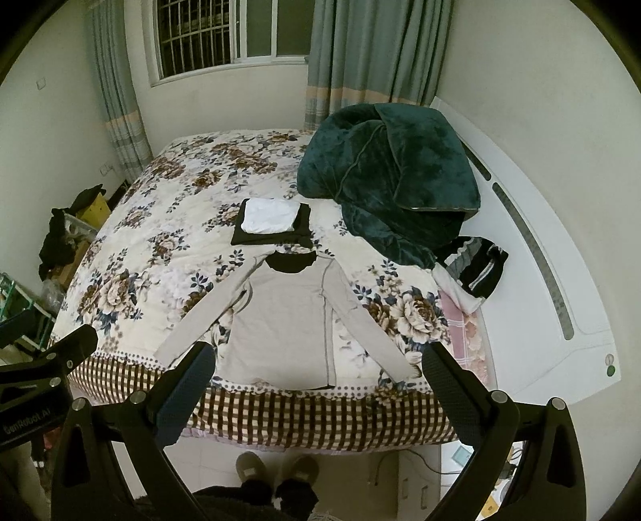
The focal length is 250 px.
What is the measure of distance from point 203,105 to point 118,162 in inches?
39.07

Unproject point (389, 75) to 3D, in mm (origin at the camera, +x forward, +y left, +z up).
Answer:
(1194, -486, 1308)

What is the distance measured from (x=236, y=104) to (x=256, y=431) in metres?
1.932

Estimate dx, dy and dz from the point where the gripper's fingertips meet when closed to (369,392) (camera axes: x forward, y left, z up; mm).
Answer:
(423, -130, -262)

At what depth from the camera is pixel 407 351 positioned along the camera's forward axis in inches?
24.76

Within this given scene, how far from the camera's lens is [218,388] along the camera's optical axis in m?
0.521

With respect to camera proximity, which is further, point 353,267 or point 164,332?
point 353,267

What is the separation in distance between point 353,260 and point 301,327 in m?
0.296

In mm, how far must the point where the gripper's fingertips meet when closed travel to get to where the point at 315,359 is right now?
513

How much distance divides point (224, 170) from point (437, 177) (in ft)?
3.248

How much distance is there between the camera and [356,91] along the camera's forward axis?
132.8cm

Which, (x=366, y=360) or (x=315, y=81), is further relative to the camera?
(x=315, y=81)

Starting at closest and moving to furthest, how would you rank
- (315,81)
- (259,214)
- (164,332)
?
(164,332) < (259,214) < (315,81)

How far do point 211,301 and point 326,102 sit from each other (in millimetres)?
1486

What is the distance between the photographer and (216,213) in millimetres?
916

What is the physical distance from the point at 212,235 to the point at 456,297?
875mm

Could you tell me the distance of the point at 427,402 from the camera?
524 mm

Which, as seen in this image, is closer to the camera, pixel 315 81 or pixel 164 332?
pixel 164 332

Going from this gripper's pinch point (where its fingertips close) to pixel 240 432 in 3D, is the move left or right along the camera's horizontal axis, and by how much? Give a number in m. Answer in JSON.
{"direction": "left", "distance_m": 0.174}

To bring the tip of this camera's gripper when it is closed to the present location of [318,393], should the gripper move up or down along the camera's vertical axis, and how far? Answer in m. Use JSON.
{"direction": "down", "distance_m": 0.254}

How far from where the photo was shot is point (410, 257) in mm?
831

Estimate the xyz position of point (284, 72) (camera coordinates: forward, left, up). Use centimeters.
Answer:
(127.7, 22.2, 138.3)

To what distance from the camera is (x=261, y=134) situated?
1.387 metres

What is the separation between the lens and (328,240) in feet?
2.840

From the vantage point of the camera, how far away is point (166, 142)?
1617mm

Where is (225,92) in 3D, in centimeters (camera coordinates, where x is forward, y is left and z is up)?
(136.0, 66.5, 132.5)

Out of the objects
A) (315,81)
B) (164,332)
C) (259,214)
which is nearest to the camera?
(164,332)
